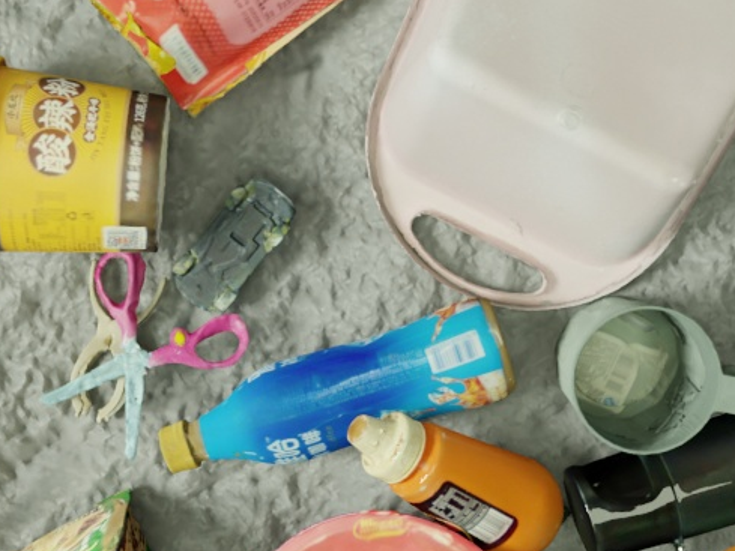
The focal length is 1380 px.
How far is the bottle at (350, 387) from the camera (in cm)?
84.5
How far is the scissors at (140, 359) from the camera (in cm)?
84.1
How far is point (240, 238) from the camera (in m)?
0.83
